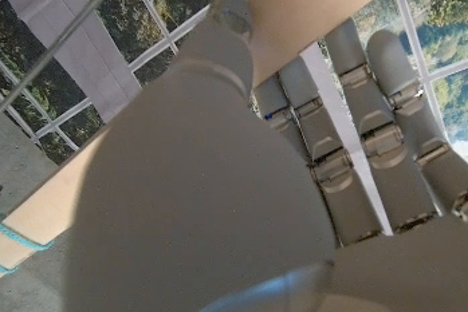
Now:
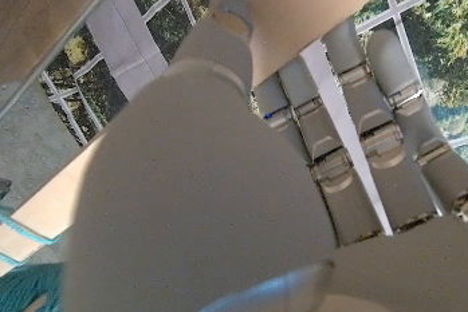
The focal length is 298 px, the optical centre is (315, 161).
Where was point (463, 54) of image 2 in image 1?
out of view
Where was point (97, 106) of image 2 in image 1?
[12, 61]
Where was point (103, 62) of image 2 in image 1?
[6, 1]
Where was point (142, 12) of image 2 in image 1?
out of view
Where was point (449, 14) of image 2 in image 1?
out of view
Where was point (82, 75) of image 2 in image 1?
out of view
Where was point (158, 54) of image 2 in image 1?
out of view
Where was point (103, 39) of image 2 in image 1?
out of view
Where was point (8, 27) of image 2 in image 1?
out of view
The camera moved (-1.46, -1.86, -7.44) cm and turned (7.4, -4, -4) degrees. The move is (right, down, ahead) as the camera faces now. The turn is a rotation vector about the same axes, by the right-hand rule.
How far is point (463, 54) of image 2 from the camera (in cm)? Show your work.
Same point in image 1: out of view, so can't triangulate
Depth by eye: about 40.7 cm
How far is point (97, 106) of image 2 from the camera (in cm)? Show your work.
Same point in image 1: (12, 61)
Lens distortion: small, but non-square pixels can throw off triangulation
Depth by eye: about 72.9 cm
